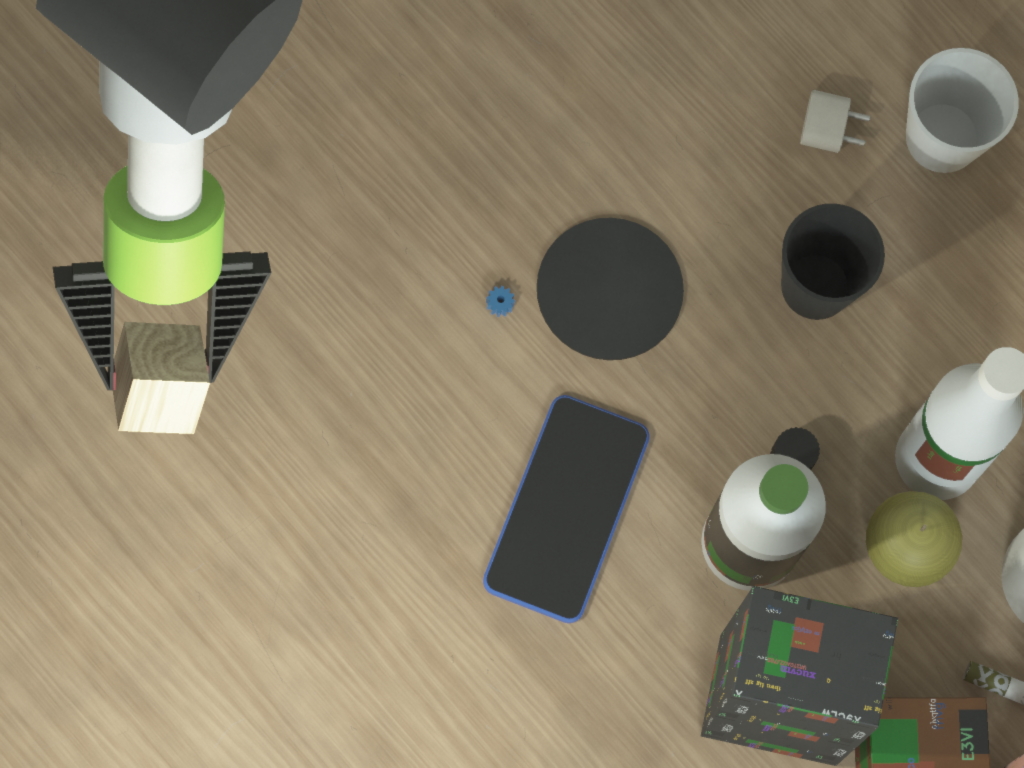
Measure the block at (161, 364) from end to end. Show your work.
Real size: about 6.5 cm
Endpoints: (159, 431), (163, 324)
Size in the image = sqrt((163 - 159)^2 + (431 - 324)^2) = 107 px
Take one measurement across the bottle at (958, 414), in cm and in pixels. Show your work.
Real size: about 5.9 cm
Endpoints: (932, 392), (1001, 450)
Size in the image = sqrt((1001 - 932)^2 + (450 - 392)^2) = 90 px
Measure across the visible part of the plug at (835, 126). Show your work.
Real size: about 4.0 cm
Endpoints: (830, 150), (842, 96)
Size in the image = sqrt((842 - 830)^2 + (150 - 96)^2) = 55 px
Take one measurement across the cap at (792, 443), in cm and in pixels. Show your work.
Real size: about 3.1 cm
Endpoints: (778, 437), (819, 454)
Size in the image = sqrt((819 - 778)^2 + (454 - 437)^2) = 44 px
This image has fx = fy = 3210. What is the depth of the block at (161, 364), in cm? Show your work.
Distance from the camera = focal length * real size / size in the image = 3210 * 6.5 / 107 = 195.0 cm
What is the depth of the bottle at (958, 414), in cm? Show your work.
Distance from the camera = focal length * real size / size in the image = 3210 * 5.9 / 90 = 210.4 cm
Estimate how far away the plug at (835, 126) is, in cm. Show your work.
Distance from the camera = focal length * real size / size in the image = 3210 * 4.0 / 55 = 233.5 cm
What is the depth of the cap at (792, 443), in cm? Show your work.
Distance from the camera = focal length * real size / size in the image = 3210 * 3.1 / 44 = 226.2 cm
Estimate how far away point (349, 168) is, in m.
2.252
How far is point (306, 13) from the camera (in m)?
2.280
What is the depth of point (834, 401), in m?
2.229
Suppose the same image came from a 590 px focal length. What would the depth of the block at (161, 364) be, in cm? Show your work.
Distance from the camera = focal length * real size / size in the image = 590 * 6.5 / 107 = 35.8 cm
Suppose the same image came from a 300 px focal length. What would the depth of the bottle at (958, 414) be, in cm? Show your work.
Distance from the camera = focal length * real size / size in the image = 300 * 5.9 / 90 = 19.7 cm
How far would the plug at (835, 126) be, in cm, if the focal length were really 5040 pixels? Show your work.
Distance from the camera = focal length * real size / size in the image = 5040 * 4.0 / 55 = 366.5 cm
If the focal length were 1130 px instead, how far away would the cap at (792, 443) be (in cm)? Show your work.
Distance from the camera = focal length * real size / size in the image = 1130 * 3.1 / 44 = 79.6 cm
